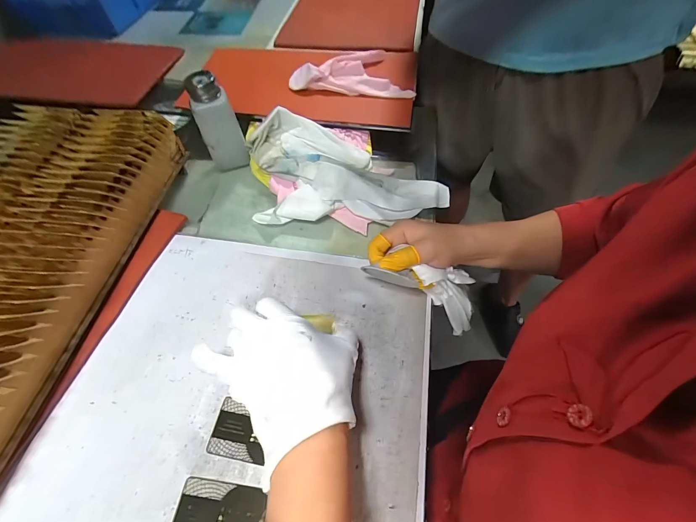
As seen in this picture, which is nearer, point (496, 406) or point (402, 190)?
point (496, 406)

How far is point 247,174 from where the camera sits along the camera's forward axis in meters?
0.493

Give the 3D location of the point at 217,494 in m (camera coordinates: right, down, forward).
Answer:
(-0.112, 0.201, 0.273)

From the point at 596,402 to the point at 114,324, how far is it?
0.444 meters

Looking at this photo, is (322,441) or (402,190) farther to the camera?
(402,190)

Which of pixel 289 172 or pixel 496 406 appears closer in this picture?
pixel 496 406

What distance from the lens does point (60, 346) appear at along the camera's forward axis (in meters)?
0.322

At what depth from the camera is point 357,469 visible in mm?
279

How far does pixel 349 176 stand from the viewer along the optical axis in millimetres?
433

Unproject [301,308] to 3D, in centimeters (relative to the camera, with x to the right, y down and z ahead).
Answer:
(-5.4, 5.5, 36.7)

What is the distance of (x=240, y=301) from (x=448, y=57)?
0.509 m

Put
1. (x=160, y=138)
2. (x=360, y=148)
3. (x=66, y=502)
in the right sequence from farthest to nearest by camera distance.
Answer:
(x=360, y=148), (x=160, y=138), (x=66, y=502)

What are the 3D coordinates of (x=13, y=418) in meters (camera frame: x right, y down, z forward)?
(-0.300, 0.141, 0.285)

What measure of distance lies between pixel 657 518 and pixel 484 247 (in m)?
0.255

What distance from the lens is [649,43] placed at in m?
0.445

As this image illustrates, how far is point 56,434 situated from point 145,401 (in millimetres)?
83

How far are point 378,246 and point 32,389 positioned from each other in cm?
36.0

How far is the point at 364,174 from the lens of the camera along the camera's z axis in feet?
1.476

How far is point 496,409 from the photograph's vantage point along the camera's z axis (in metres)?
0.210

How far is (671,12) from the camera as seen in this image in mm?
426

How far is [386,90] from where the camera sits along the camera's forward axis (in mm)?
536

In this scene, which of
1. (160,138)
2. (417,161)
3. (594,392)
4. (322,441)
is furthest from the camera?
(417,161)

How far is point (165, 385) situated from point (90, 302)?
130mm
